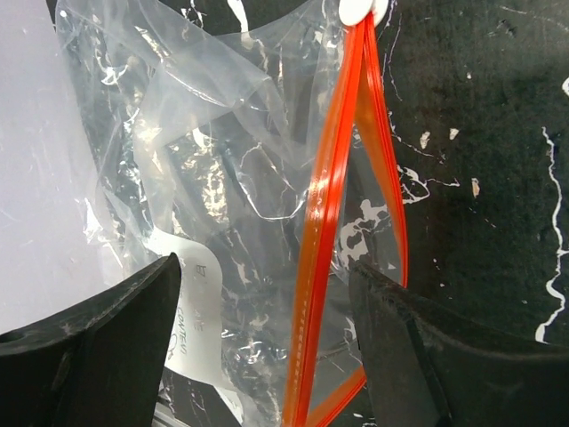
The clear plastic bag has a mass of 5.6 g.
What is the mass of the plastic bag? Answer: The plastic bag has a mass of 5.6 g.
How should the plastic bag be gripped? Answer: Pinch it gently by its stiffer zip edge, since the thin film can crumple or slip.
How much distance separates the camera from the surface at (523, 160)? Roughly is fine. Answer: ~6 inches.
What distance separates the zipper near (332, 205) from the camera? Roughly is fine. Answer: ~5 inches.
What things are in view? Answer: Clear plastic zip bag, dark worn surface, black gripper fingers
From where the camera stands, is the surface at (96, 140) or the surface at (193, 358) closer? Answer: The surface at (193, 358).
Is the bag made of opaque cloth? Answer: No, it is made of clear plastic.
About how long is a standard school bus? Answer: About 12 metres
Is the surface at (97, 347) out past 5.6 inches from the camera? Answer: No.
